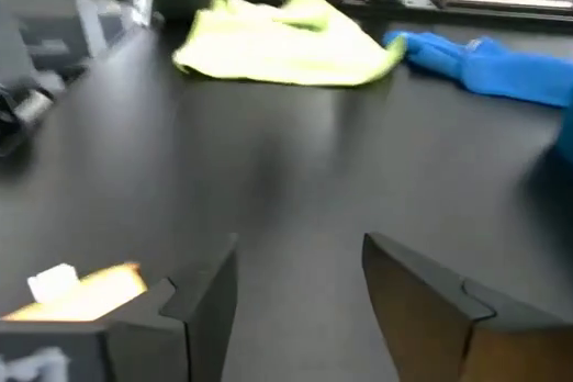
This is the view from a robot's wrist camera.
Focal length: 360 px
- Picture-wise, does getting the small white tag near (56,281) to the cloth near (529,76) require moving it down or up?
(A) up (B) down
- A
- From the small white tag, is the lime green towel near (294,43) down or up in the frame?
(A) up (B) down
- A
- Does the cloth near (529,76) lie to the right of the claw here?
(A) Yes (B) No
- A
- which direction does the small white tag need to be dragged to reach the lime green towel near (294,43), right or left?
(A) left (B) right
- B
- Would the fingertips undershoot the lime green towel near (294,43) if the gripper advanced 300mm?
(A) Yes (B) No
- A
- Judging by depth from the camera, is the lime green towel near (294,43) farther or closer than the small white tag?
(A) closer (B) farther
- B
